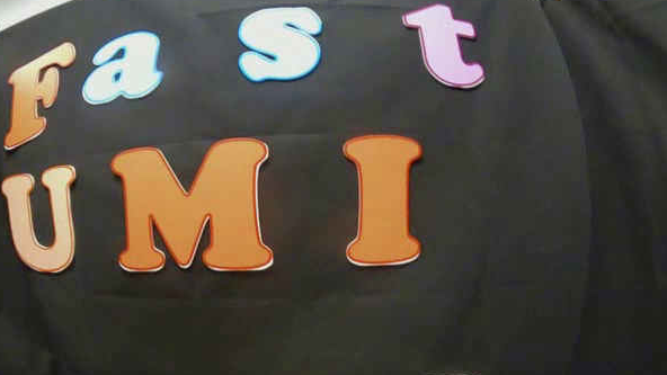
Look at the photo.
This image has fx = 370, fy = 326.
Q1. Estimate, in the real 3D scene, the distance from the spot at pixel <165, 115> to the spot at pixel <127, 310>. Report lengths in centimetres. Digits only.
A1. 52.8

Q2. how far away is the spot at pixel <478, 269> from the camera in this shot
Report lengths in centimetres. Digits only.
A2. 76.2

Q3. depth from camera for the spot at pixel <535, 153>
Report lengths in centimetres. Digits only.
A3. 81.2

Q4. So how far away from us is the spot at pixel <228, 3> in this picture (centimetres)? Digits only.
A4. 80.0

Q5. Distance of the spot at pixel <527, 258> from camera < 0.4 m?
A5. no

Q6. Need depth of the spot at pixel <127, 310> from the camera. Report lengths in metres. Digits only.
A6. 0.703

